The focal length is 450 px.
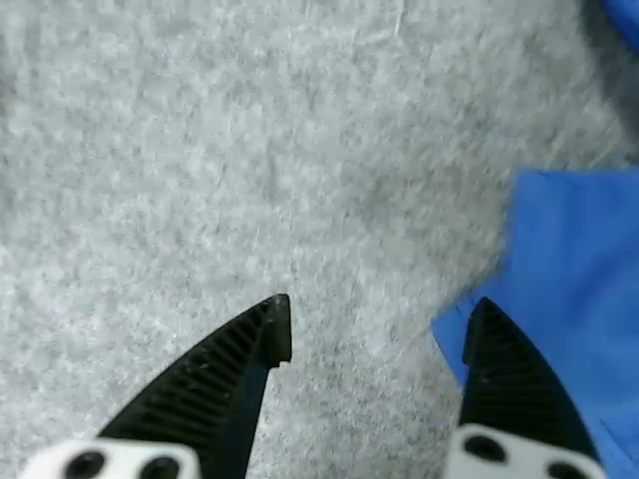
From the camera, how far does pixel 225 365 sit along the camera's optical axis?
10.0 cm

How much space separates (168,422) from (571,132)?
160mm

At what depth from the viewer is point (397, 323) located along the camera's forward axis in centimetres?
17.9

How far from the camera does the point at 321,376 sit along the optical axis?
0.605 ft

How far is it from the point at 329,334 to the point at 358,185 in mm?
60

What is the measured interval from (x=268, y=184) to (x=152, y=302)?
6.4cm

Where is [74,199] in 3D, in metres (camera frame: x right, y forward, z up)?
(-0.083, 0.162, 0.012)

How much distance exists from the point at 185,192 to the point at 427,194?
0.289ft

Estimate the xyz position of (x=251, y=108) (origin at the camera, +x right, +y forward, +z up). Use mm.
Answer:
(-19, 156, 43)

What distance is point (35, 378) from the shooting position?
179mm

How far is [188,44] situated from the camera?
150 mm

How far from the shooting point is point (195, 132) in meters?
0.157

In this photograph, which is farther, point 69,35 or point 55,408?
point 55,408

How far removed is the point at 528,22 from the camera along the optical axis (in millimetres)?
152

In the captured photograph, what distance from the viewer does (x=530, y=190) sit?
6.52 inches

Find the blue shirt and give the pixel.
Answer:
[569, 289]
